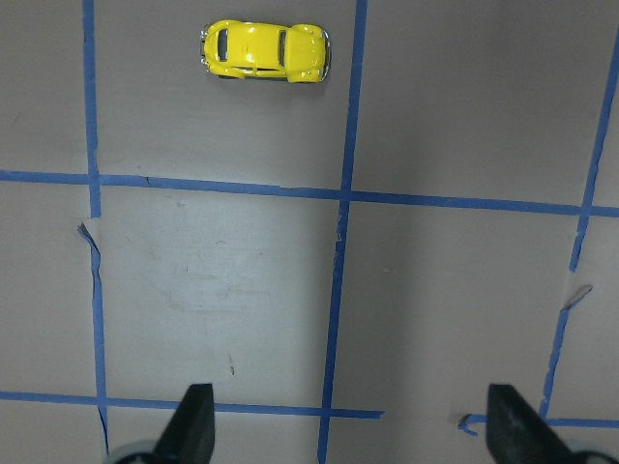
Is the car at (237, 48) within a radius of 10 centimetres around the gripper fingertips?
No
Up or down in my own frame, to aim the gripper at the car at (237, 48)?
Up
